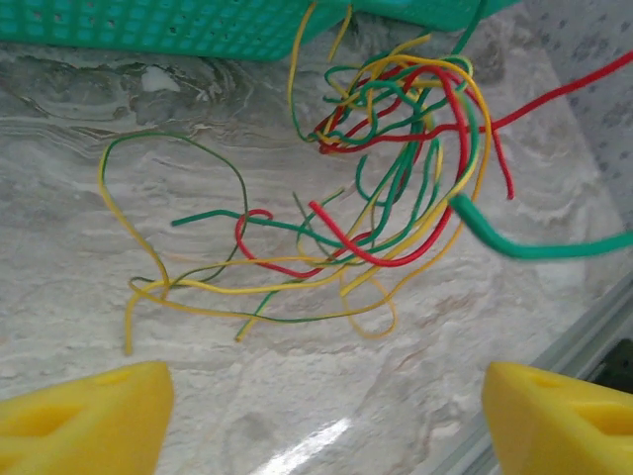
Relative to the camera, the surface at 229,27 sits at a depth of 22 centimetres.
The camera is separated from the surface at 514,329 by 36 centimetres.
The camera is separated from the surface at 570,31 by 61 centimetres.
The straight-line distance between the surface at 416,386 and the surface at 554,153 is 39 centimetres.
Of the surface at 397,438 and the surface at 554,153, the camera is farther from the surface at 554,153.
